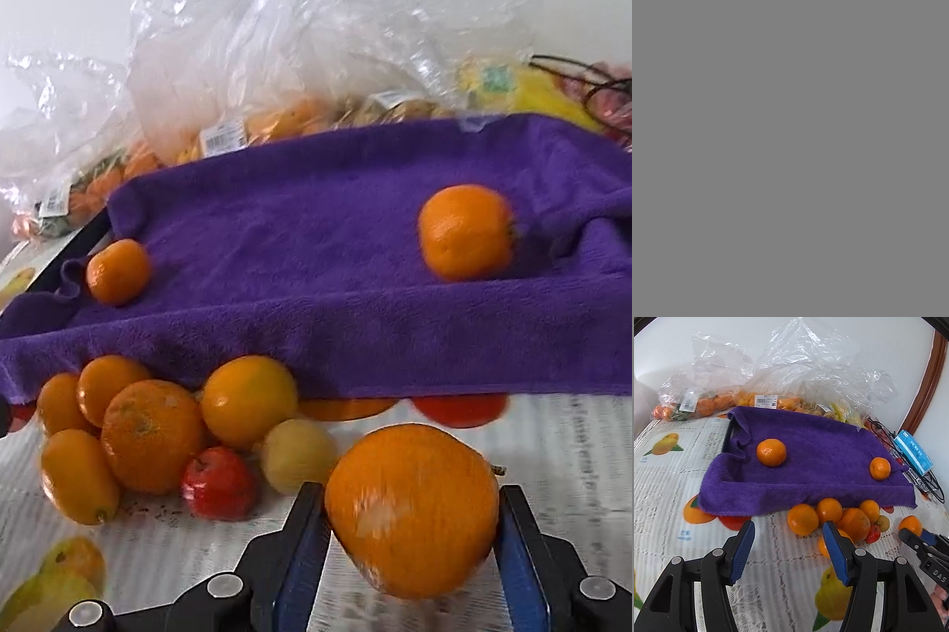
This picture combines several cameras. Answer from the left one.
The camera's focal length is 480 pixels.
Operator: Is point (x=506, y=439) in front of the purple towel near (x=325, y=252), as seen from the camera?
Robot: yes
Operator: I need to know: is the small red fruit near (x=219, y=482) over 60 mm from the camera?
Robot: yes
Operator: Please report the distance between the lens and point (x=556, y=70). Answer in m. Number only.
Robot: 0.350
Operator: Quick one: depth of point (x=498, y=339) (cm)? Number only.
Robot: 14.6
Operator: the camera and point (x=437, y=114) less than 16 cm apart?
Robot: no
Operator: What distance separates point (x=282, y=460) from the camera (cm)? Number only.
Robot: 14.0
